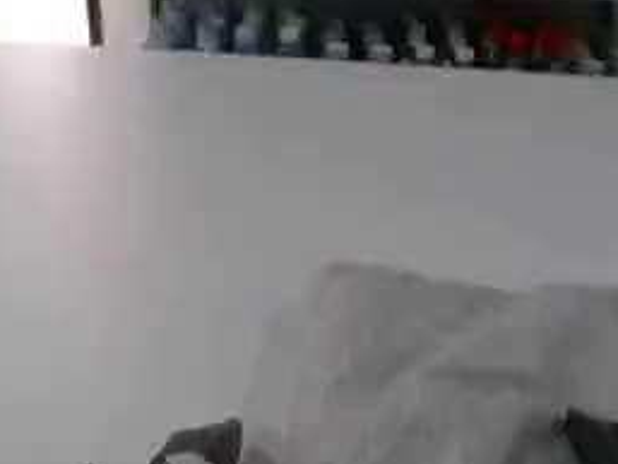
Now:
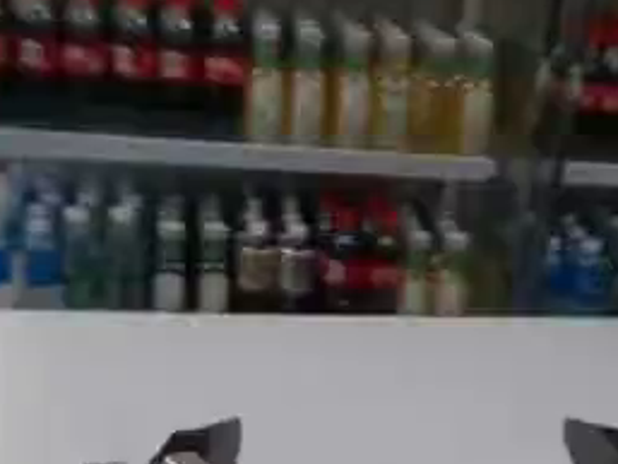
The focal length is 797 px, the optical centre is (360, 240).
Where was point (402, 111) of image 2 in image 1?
out of view
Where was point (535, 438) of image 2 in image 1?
out of view
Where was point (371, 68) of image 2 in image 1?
out of view
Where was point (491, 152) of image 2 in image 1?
out of view
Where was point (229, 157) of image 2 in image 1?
out of view
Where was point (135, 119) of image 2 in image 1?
out of view
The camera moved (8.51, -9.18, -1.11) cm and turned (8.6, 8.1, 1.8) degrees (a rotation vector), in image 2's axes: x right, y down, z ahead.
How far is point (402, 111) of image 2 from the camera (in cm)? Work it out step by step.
Same point in image 1: out of view, so can't triangulate
Depth by eye: about 134.3 cm
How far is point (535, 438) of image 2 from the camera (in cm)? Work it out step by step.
Same point in image 1: out of view, so can't triangulate
Depth by eye: about 48.1 cm
